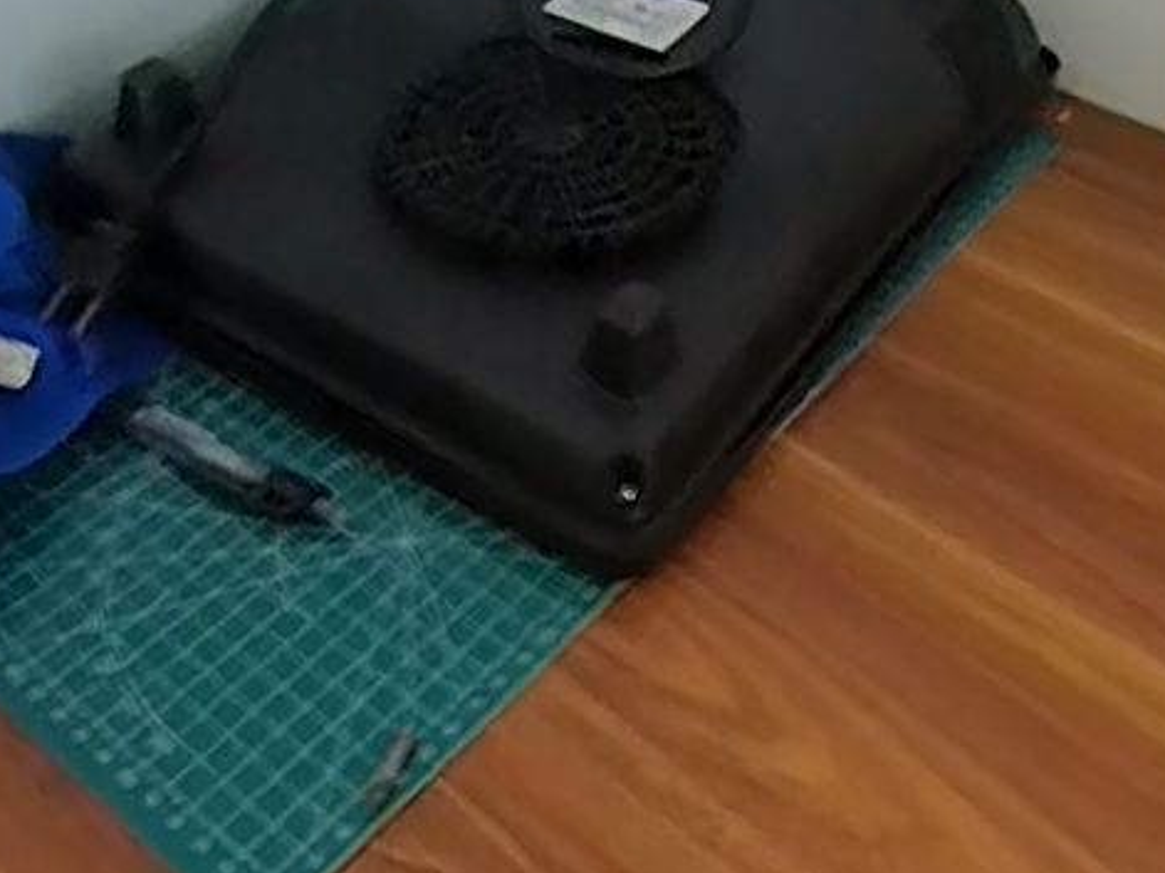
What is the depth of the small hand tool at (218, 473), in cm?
45.1
